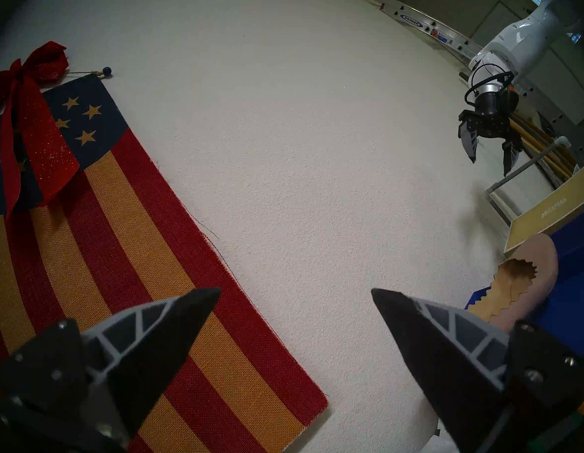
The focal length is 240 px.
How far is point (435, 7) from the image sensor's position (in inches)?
110.99

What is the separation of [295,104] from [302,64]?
227 mm

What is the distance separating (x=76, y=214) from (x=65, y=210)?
19 millimetres

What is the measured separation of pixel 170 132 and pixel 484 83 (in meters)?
0.642

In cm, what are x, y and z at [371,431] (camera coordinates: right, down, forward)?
(10.9, 28.3, 28.9)

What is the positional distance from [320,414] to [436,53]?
2.298 meters

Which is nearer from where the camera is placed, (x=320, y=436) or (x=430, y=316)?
(x=430, y=316)

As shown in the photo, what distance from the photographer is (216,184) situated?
39.7cm

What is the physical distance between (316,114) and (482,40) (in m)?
3.974

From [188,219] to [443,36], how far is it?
2265mm

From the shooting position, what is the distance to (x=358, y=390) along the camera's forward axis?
12.30 inches

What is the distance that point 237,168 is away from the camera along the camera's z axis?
0.428 meters

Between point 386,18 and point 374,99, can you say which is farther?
point 386,18

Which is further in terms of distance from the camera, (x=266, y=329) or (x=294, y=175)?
(x=294, y=175)

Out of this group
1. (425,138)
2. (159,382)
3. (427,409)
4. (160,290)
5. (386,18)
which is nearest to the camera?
(159,382)

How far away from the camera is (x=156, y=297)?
0.282 m

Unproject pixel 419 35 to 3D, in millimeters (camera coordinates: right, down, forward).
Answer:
(1052, -1581, 1707)

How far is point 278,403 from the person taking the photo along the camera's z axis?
266 millimetres

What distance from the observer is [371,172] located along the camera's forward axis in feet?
1.812

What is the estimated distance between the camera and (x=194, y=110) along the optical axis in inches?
18.15

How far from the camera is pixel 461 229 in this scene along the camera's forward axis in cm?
57.2

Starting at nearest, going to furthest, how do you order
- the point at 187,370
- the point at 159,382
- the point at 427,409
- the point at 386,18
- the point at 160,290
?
the point at 159,382 < the point at 187,370 < the point at 160,290 < the point at 427,409 < the point at 386,18

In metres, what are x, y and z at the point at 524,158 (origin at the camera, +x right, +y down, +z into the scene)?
(1.281, -0.375, 1.098)
